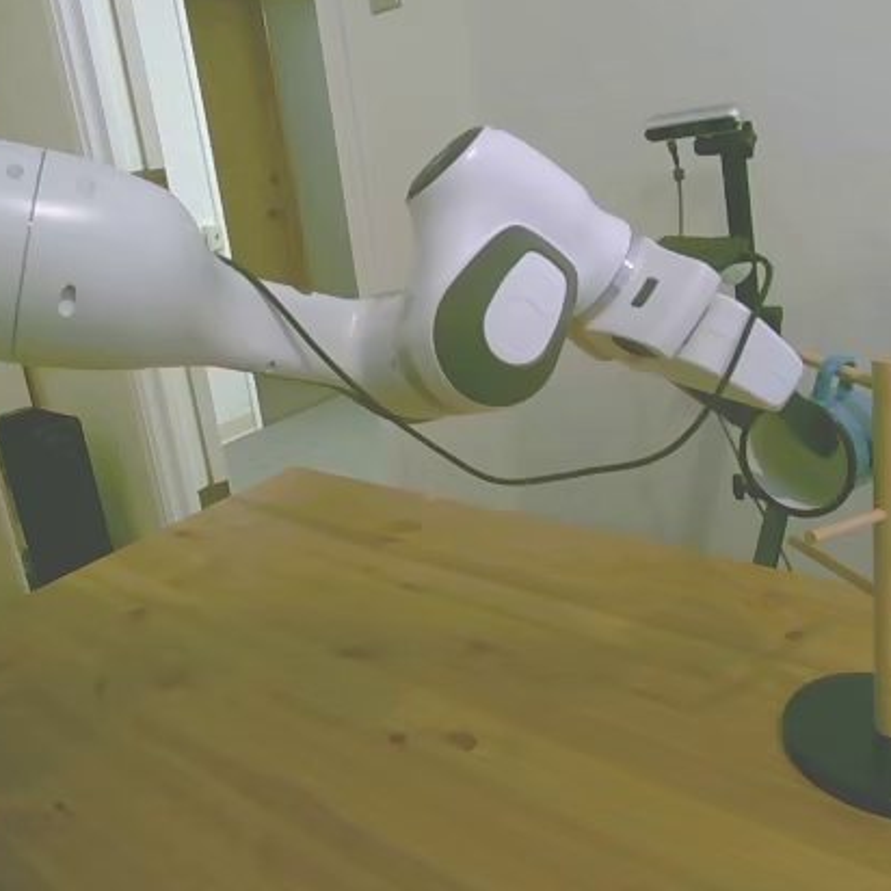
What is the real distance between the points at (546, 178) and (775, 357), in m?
0.180
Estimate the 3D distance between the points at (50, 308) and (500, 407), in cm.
25.3
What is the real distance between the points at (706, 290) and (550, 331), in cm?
10.1
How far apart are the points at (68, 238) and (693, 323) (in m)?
0.353
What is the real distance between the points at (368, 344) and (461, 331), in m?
0.111
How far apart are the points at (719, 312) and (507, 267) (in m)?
0.138
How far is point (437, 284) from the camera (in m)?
0.507
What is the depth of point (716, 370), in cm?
51.8
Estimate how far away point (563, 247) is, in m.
0.533
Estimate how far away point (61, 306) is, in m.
0.398
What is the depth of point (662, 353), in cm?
51.8
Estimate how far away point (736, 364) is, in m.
0.519
